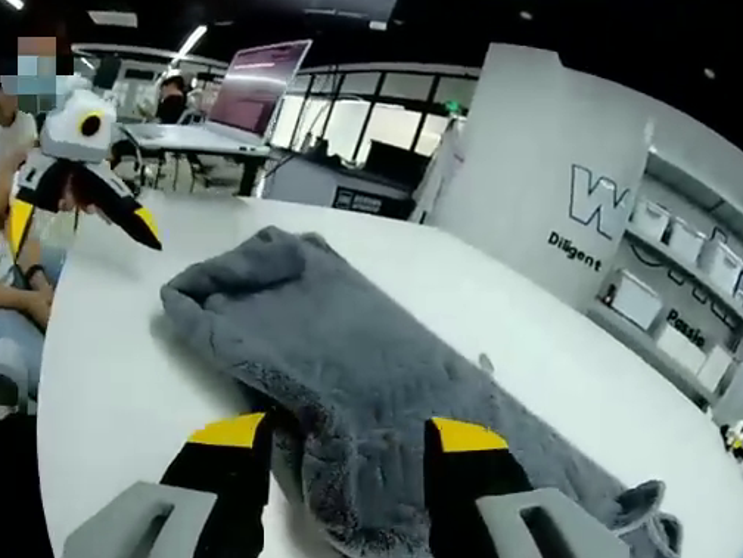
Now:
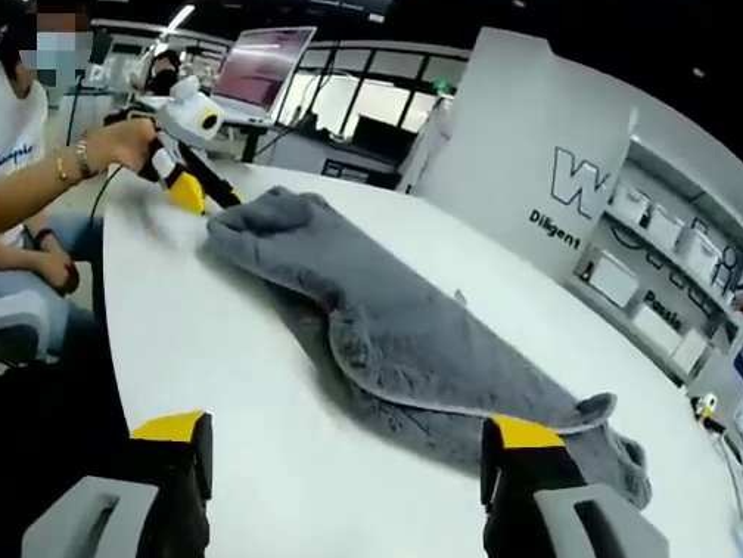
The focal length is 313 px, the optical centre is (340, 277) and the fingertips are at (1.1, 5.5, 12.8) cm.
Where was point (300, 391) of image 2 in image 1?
[267, 543]
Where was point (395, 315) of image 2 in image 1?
[404, 406]
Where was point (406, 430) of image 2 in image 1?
out of view
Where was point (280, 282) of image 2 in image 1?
[245, 380]
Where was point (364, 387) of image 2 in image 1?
[347, 553]
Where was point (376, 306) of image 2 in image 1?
[380, 393]
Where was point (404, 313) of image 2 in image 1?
[416, 401]
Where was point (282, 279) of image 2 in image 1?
[246, 377]
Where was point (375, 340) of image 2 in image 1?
[371, 462]
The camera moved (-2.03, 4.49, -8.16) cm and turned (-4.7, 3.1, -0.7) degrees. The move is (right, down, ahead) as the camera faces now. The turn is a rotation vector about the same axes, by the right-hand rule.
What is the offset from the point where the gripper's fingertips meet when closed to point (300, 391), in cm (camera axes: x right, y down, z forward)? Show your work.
Same point in image 1: (267, 543)
Lens distortion: too large to triangulate
Depth: about 20.2 cm
Right of the camera: about -2.8 cm
Down from the camera: about 7.8 cm
Offset = (right, down, depth) - fingertips = (-2.8, 7.8, 20.2) - (1.1, 5.5, 12.8) = (-3.9, 2.3, 7.4) cm
Is that point where the fingertips would close? no
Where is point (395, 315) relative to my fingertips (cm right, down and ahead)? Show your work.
Same point in image 1: (404, 406)
Lens distortion: too large to triangulate
Depth: about 32.4 cm
Right of the camera = (x - centre x) * depth / focal length = (395 - 340) * 32.4 / 313 = 5.7 cm
Down from the camera = (y - centre y) * depth / focal length = (315 - 277) * 32.4 / 313 = 3.9 cm
Offset = (right, down, depth) - fingertips = (5.7, 3.9, 32.4) - (1.1, 5.5, 12.8) = (4.6, -1.6, 19.6) cm
Is that point where the fingertips would close? no
